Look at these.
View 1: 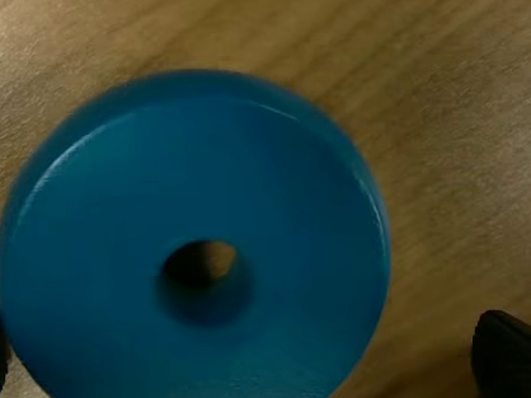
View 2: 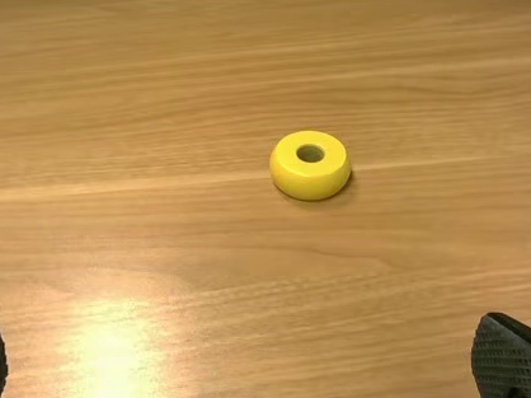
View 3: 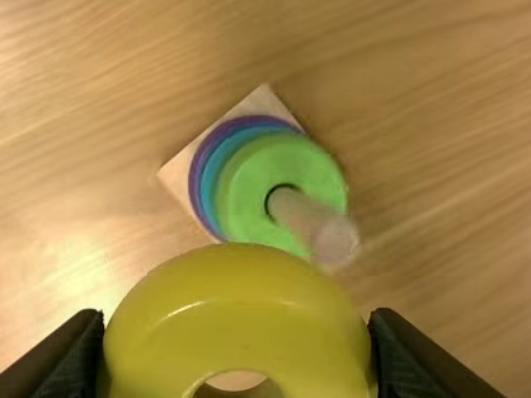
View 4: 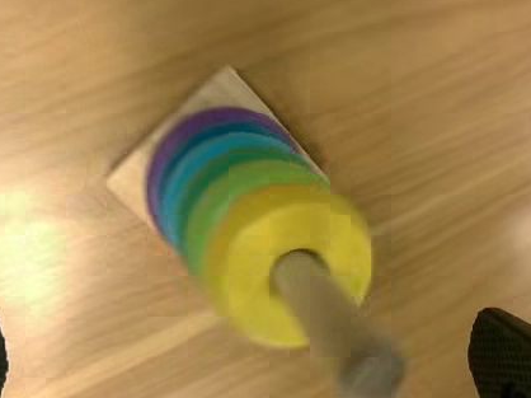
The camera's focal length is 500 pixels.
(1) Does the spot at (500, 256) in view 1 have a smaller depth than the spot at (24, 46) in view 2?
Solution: Yes
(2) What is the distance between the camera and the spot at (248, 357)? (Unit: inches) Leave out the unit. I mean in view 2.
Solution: 9.0
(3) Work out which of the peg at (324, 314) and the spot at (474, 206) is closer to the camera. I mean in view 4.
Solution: peg at (324, 314)
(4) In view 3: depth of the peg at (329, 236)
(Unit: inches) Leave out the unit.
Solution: 5.2
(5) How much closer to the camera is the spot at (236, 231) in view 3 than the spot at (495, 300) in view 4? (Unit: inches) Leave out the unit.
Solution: 5.7
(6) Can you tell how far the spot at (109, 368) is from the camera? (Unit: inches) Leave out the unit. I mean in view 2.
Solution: 8.8
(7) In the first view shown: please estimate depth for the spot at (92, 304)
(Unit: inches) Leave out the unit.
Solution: 3.0
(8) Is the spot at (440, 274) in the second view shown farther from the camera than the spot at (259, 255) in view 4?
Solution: Yes
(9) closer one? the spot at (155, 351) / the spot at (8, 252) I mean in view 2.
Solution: spot at (155, 351)
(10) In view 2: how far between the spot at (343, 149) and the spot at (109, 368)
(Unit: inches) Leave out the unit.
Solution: 6.9
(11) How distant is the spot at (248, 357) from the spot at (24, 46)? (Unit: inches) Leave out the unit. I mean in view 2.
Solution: 14.4
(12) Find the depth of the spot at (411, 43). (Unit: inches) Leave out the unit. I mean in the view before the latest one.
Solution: 12.6
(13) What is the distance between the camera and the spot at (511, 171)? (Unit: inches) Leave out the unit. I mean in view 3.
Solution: 13.5
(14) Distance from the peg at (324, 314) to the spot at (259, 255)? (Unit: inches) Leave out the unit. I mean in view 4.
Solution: 1.2
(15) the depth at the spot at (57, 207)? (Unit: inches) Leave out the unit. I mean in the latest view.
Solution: 10.0
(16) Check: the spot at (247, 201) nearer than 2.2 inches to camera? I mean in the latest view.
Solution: No
